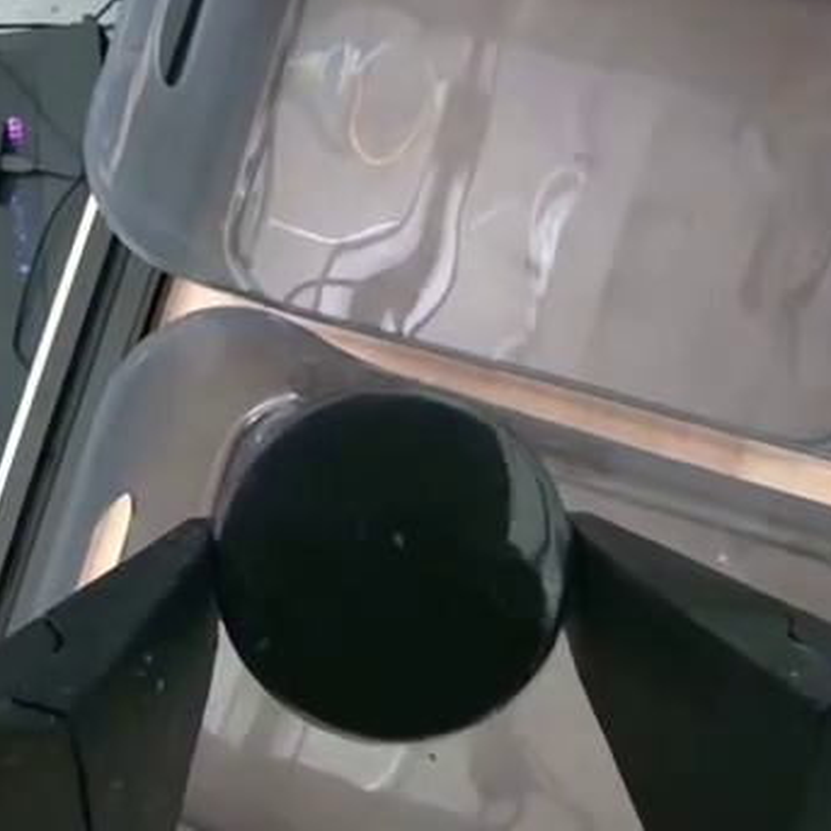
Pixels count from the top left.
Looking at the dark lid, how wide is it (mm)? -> 41 mm
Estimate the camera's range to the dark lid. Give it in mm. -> 93 mm
